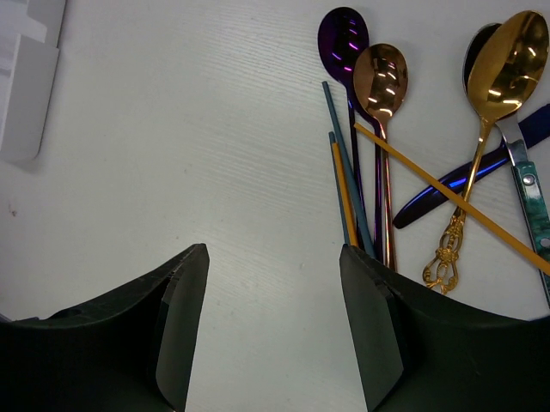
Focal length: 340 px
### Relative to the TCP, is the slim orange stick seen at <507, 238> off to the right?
Yes.

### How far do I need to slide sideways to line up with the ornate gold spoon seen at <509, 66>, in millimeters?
Right by 154 mm.

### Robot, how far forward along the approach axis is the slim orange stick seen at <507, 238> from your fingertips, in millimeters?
57 mm.

